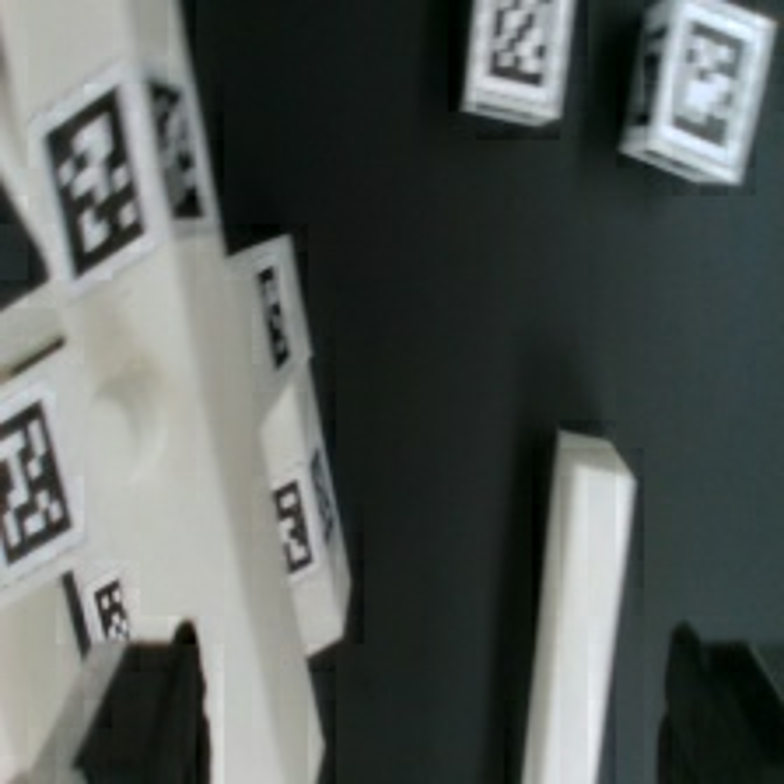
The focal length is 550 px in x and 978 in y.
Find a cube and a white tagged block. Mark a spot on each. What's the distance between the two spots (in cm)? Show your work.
Cube: at (519, 50), depth ≈ 18.9 cm
White tagged block: at (593, 505), depth ≈ 20.5 cm
Gap across the image ≈ 9.4 cm
Depth gap = 20.5 - 18.9 = 1.6 cm
Total distance = sqrt(gap across the image^2 + depth gap^2) = sqrt(9.4^2 + 1.6^2) = 9.5 cm
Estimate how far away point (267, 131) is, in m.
0.23
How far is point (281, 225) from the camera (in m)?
0.23
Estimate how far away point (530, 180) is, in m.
0.22
